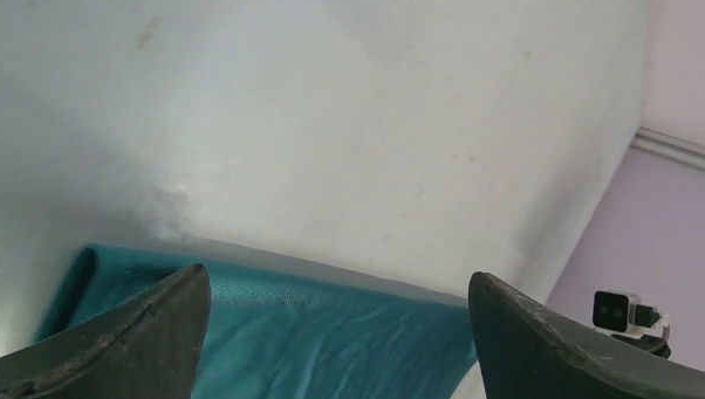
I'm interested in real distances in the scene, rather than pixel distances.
dist the spot at (474, 309) to the spot at (207, 349):
10.2 centimeters.
closer to camera (the spot at (337, 47) vs the spot at (423, 33)):
The spot at (337, 47).
depth at the spot at (207, 349):
18.5 centimeters.
direct distance the spot at (168, 177)–the spot at (692, 211):
86.7 centimeters.
range to the spot at (168, 177):
14.2 centimeters.
the spot at (370, 151) depth from viewpoint:
22.0 centimeters.
the spot at (692, 211) distance from lens:
78.5 centimeters.
